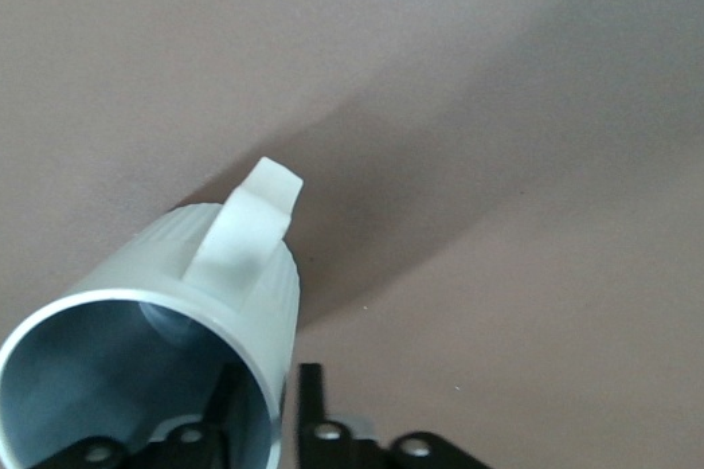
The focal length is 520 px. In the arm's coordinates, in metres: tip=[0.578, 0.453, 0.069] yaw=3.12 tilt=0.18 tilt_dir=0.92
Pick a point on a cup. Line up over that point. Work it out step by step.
Cup: at (183, 307)
Spot straight below the gripper: (272, 390)
Offset right in the image ≈ -0.017 m
Offset up in the image ≈ 0.041 m
Image right, in the arm's axes = (cos(yaw), sin(yaw)) = (cos(3.12), sin(3.12)) = (-1.000, 0.022)
Image up, in the arm's axes = (-sin(yaw), cos(yaw)) = (-0.022, -1.000)
Move = offset right × image right + offset up × image up = -0.017 × (-1.000, 0.022) + 0.041 × (-0.022, -1.000) = (0.016, -0.041) m
Goal = tip + move = (0.578, 0.453) + (0.016, -0.041) = (0.594, 0.412) m
Distance to move = √(0.016² + (-0.041)²) = 0.044 m
Already lined up (within 0.02 m)? 0.044 ≥ 0.02, so no
